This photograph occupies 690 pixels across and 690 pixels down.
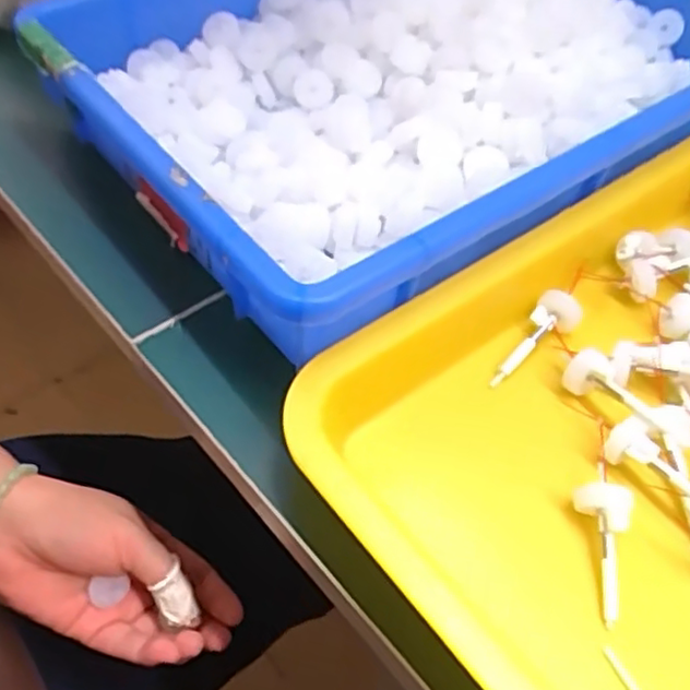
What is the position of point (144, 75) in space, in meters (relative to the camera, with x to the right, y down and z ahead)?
(-0.106, -0.142, 0.378)

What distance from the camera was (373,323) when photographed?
286 mm

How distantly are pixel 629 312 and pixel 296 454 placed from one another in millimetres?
188

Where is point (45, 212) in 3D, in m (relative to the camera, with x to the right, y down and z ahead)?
(-0.152, -0.067, 0.359)

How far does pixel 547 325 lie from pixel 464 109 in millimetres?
111

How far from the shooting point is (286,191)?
324mm

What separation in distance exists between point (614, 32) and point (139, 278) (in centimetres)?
29.0

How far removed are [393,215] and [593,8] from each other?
0.627 ft

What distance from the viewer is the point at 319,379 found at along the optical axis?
27.2 centimetres

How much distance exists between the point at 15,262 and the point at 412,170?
1.059m

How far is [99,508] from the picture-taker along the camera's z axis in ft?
1.205

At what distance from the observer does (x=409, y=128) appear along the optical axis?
0.344m

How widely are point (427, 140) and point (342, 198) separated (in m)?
0.055

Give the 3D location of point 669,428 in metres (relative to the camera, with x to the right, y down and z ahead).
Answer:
(0.130, 0.034, 0.285)

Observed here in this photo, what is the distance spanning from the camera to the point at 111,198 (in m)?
0.365

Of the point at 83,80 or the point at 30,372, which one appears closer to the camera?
the point at 83,80

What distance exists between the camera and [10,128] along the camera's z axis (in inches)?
15.77

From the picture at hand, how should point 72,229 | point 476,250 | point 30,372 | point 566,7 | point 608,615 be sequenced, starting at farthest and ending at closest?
point 30,372, point 566,7, point 72,229, point 476,250, point 608,615

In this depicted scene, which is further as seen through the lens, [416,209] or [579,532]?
[416,209]

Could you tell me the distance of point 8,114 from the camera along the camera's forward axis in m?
0.409

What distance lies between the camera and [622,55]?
391 mm

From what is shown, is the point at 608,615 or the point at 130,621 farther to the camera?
the point at 130,621

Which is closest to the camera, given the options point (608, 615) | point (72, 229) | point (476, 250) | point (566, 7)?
point (608, 615)
